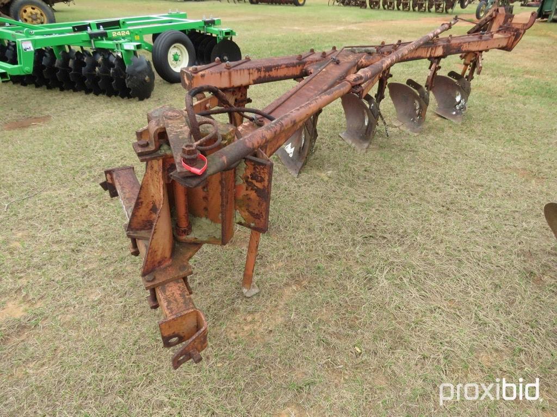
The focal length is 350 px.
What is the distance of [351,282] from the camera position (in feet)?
7.90

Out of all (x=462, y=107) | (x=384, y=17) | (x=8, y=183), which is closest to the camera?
(x=8, y=183)

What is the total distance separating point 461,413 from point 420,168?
260 centimetres

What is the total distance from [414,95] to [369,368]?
3733 millimetres

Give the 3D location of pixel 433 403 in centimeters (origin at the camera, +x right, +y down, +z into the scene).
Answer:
(76, 95, 173)

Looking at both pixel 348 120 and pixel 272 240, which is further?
pixel 348 120

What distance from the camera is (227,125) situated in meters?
1.56

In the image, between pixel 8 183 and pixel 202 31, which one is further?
pixel 202 31

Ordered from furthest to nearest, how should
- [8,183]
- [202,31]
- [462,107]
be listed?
[202,31]
[462,107]
[8,183]

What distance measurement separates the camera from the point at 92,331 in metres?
2.02

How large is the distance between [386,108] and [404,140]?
1.21 meters

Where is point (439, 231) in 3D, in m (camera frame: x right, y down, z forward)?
(1.31, 0.19, 2.88)

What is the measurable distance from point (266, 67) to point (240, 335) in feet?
6.79

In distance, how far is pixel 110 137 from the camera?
14.3 ft

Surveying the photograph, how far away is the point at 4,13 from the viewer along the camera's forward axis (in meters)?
9.45

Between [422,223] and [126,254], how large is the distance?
2357mm

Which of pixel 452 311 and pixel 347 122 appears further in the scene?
pixel 347 122

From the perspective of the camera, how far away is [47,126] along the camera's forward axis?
4.62 m

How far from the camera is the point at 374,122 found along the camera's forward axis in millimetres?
3996

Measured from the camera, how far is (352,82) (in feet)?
8.02

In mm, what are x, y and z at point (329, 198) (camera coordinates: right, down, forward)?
(469, -88, 3268)

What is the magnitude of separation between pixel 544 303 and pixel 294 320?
162 centimetres

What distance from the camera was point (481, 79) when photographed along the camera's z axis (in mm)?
6801
